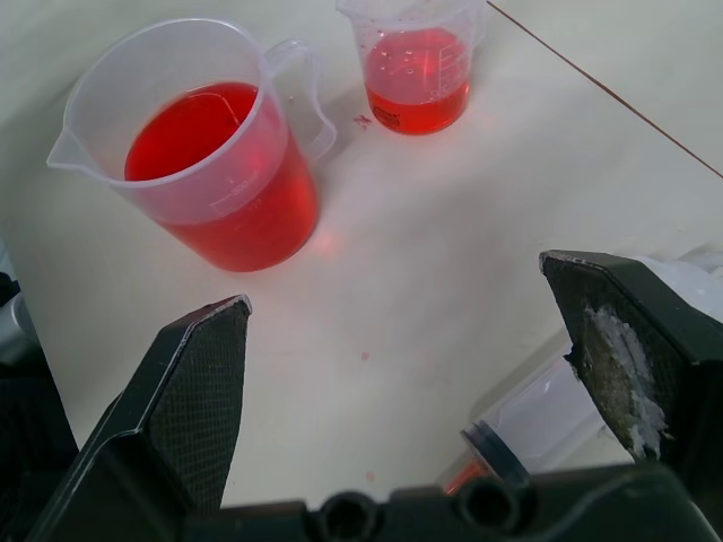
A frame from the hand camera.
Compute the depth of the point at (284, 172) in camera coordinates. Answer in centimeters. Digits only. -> 21.3
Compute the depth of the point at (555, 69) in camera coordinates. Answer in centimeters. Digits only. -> 28.7
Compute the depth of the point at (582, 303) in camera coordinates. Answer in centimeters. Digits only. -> 8.4
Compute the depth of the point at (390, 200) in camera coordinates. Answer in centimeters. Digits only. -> 26.5
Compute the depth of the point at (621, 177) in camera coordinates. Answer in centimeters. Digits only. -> 25.3
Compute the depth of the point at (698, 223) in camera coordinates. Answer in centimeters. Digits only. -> 24.0
